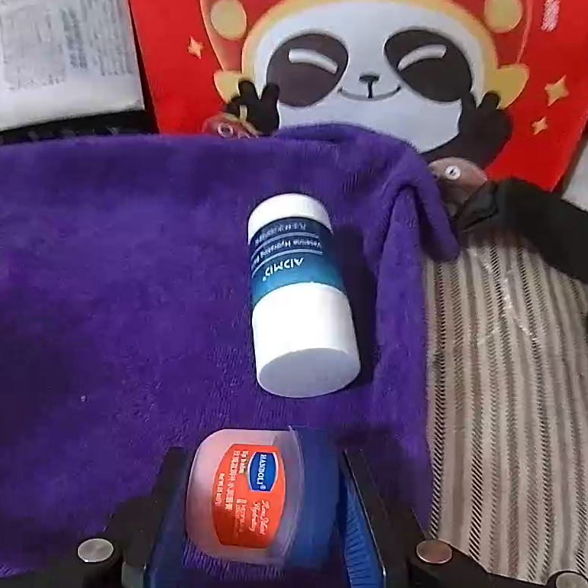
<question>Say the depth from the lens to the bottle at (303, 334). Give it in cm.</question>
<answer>15 cm.</answer>
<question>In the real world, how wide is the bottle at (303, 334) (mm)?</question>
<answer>33 mm.</answer>
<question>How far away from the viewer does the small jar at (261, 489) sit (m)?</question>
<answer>0.10 m.</answer>
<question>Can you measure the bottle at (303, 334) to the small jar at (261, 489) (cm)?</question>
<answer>6 cm.</answer>
